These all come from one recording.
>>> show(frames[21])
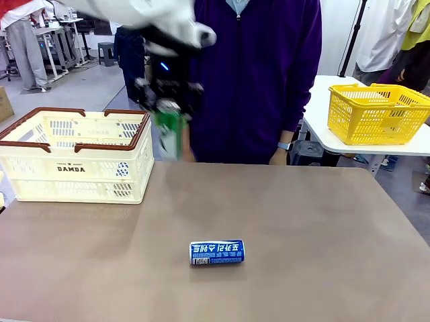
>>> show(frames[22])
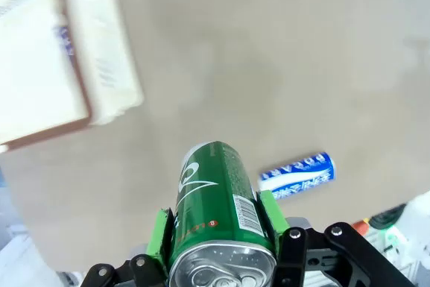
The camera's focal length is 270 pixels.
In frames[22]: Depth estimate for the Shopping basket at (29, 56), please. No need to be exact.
About 42 centimetres.
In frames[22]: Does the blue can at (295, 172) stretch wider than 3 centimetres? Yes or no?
Yes.
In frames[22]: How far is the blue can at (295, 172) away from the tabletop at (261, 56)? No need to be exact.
About 21 centimetres.
